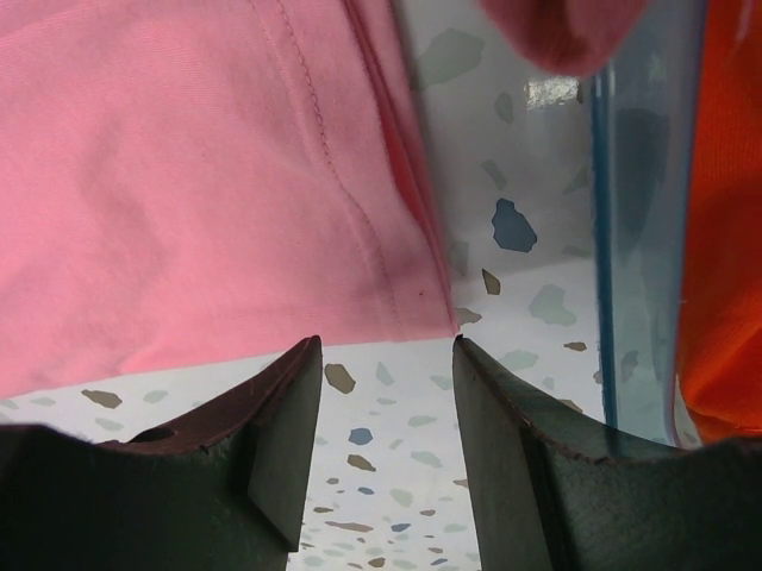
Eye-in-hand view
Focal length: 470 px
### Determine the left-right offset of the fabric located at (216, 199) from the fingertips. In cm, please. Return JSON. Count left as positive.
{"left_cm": 5.5}

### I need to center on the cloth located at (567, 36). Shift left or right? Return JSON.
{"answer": "right"}

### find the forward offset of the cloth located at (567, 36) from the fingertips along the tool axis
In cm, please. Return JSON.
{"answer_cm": 3.9}

